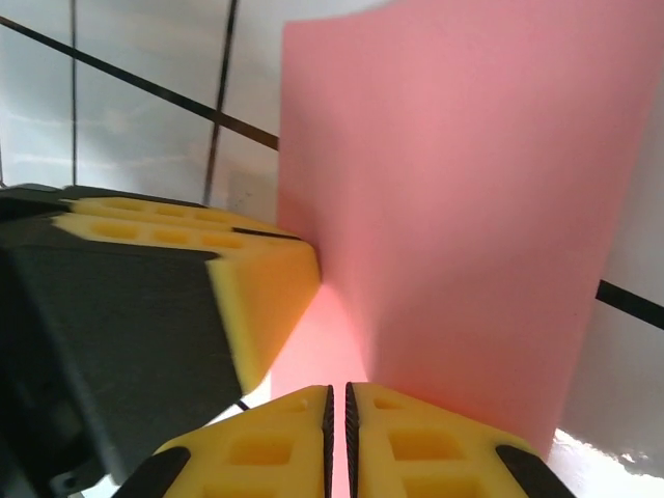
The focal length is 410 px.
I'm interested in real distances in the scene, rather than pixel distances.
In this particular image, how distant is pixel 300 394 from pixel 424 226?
0.048 m

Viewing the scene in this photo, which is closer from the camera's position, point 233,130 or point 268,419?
point 268,419

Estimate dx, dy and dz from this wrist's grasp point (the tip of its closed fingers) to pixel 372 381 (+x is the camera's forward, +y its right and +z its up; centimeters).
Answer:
(2.5, 1.0, -0.2)

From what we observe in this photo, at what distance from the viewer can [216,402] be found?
0.309ft

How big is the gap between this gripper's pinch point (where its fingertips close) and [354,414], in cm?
1.6

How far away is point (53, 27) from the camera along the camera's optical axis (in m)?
0.188

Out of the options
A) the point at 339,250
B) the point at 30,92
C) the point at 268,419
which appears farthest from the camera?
the point at 30,92

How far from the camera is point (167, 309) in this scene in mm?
83

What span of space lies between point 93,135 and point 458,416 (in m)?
0.193

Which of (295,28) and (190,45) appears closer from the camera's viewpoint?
(295,28)

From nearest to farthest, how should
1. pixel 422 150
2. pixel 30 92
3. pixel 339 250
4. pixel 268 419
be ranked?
pixel 268 419
pixel 422 150
pixel 339 250
pixel 30 92

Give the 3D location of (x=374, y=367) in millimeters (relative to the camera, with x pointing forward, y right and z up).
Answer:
(117, 12, -33)

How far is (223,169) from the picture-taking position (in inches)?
5.46

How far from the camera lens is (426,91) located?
9.3 cm

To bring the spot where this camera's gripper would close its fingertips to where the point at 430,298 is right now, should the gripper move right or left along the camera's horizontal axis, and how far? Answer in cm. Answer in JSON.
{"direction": "right", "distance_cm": 2.2}

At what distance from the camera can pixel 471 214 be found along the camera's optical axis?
0.302 ft

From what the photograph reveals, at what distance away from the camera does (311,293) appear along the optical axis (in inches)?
4.61

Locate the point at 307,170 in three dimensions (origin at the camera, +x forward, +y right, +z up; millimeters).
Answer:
(118, -7, 24)

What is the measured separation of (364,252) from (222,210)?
0.187 ft

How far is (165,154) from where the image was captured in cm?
15.6

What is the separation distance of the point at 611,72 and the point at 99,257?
99 millimetres

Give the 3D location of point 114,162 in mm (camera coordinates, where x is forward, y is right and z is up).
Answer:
(180, -96, 40)

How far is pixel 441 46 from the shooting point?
0.290 feet

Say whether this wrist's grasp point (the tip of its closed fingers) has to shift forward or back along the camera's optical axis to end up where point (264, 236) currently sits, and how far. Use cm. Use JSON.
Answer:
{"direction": "forward", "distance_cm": 2.1}

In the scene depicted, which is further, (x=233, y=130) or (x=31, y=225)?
(x=233, y=130)

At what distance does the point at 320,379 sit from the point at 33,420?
7.5cm
